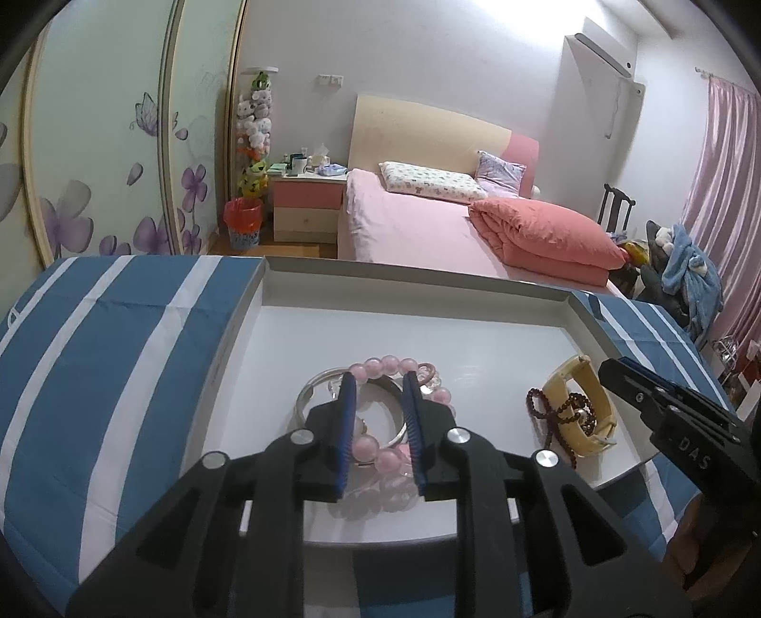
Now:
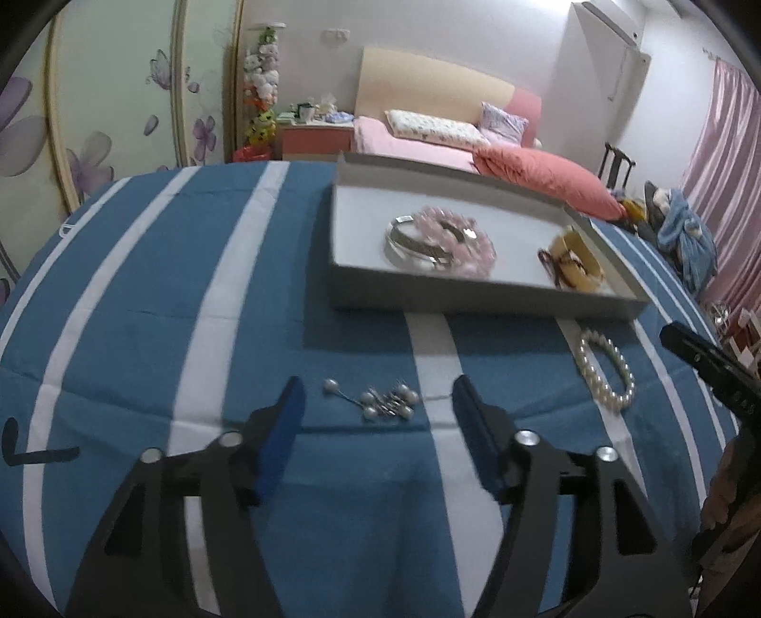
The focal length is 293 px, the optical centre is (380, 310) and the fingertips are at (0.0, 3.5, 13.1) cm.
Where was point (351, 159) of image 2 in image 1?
[280, 266]
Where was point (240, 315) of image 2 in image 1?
[118, 511]
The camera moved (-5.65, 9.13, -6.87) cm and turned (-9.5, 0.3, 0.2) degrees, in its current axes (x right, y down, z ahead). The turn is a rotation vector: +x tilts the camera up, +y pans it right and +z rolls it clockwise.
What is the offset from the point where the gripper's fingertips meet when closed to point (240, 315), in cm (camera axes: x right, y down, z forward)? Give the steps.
Same point in image 1: (118, 511)
Lens distortion: too large to triangulate
Estimated depth ~ 16.4 cm
Right of the camera ~ -8.5 cm
Down from the camera ~ 0.3 cm
Offset = (right, down, depth) - fingertips = (-8.5, 0.3, 16.4) - (0.0, 3.5, 13.1) = (-8.5, -3.2, 3.3) cm
Between the fingers? no
